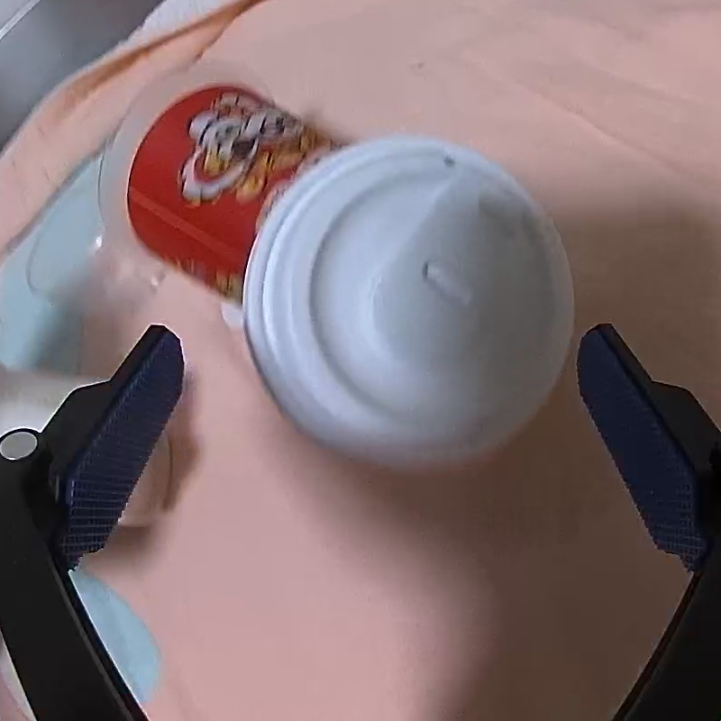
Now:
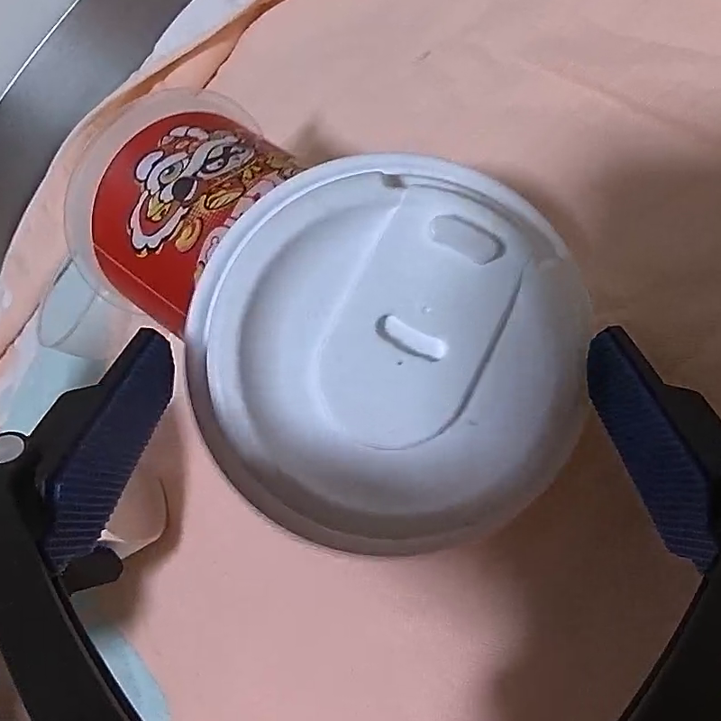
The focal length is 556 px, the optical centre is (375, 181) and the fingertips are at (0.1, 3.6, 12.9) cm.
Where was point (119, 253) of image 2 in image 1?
[167, 201]
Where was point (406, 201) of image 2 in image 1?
[458, 176]
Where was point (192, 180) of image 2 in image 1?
[251, 142]
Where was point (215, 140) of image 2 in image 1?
[266, 109]
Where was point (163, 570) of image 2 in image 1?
[156, 521]
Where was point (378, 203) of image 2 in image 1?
[435, 175]
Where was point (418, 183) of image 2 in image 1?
[463, 163]
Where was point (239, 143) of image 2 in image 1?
[285, 116]
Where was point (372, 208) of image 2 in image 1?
[429, 179]
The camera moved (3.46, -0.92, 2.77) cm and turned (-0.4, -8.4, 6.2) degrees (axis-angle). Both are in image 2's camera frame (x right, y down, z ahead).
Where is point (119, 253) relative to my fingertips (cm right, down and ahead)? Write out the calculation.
Match in image 1: (167, 201)
Lens distortion: noticeable, but triangulation still works here
Corrected for the turn = (167, 201) rotated by (0.4, 8.4, -6.2) degrees = (259, 213)
Parallax in x = 259 - 119 = 140 px
Pixels from centre = 259 - 375 = -116 px
Depth = (focal length · move right - pixels from centre · move ahead) / parallax = (556 · 3.46 - (-116) · 2.77) / 140 = (1923.76 - (-321.32)) / 140 = 2245.08 / 140 = 16.0 cm
Right of the camera ≈ -8.0 cm
Down from the camera ≈ 2.2 cm
From the fingertips = (right, down, depth) - fingertips = (-8.0, 2.2, 16.0) - (0.1, 3.6, 12.9) = (-8.1, -1.4, 3.1) cm
Would the fingertips close on that exact spot? no
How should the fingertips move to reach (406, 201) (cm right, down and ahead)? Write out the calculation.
Match in image 1: (458, 176)
Lens distortion: small
Corrected for the turn = (458, 176) rotated by (0.4, 8.4, -6.2) degrees = (542, 158)
Parallax in x = 542 - 406 = 136 px
Pixels from centre = 542 - 375 = 167 px
Depth = (focal length · move right - pixels from centre · move ahead) / parallax = (556 · 3.46 - 167 · 2.77) / 136 = (1923.76 - 462.59) / 136 = 1461.17 / 136 = 10.7 cm
Right of the camera = (x - centre x) · depth / focal length = (406 - 375) · 10.7 / 556 = 0.6 cm
Down from the camera = (y - centre y) · depth / focal length = (201 - 181) · 10.7 / 556 = 0.4 cm
From the fingertips = (right, down, depth) - fingertips = (0.6, 0.4, 10.7) - (0.1, 3.6, 12.9) = (0.5, -3.2, -2.2) cm
Would the fingertips close on that exact spot? no
